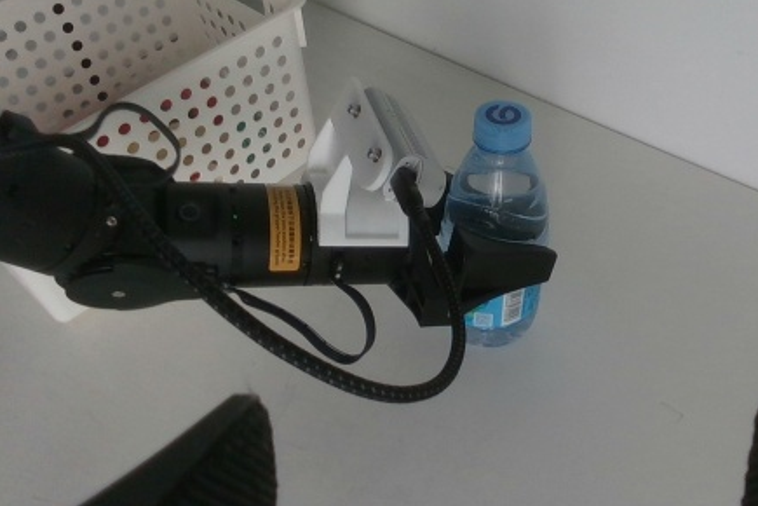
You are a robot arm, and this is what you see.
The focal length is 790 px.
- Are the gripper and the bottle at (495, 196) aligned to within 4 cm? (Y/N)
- N
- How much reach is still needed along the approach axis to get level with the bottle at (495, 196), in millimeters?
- 335 mm
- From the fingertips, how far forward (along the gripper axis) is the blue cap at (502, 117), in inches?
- 13.3 in
